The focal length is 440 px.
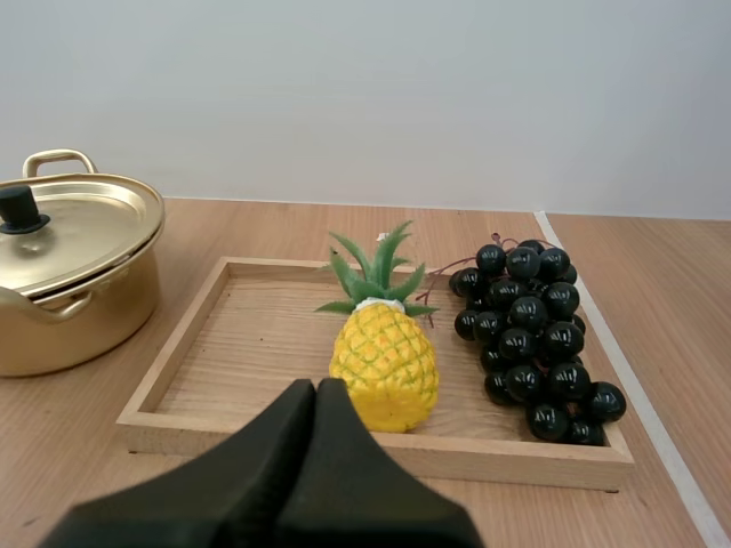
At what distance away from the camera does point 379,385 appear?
20.7cm

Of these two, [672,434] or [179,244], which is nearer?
[672,434]

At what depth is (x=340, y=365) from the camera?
0.723 ft

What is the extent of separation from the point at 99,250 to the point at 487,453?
0.844 ft

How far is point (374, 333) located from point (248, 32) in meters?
0.318

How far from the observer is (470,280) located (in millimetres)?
301

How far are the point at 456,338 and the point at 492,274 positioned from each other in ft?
0.165

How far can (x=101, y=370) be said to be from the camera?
28.6cm

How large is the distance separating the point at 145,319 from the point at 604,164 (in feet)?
1.447

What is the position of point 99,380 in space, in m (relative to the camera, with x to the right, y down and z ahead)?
(-0.171, 0.065, 0.280)

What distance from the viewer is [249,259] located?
35.3 centimetres

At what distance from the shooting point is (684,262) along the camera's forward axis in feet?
1.317

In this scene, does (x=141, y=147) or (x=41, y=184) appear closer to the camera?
(x=41, y=184)

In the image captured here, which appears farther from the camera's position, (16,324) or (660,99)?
(660,99)

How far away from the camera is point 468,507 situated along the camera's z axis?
21.8 centimetres

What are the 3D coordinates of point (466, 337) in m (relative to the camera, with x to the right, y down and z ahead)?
(0.062, 0.038, 0.282)

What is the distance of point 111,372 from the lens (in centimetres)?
28.6

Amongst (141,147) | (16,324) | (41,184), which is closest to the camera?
(16,324)

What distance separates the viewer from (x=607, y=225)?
17.95 inches

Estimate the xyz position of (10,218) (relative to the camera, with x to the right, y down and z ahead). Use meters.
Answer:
(-0.224, -0.037, 0.274)

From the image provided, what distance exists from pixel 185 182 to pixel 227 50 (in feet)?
0.488

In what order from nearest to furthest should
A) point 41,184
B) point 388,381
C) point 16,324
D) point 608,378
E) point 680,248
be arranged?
point 388,381 < point 16,324 < point 608,378 < point 41,184 < point 680,248

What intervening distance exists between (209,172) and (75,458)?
12.51 inches
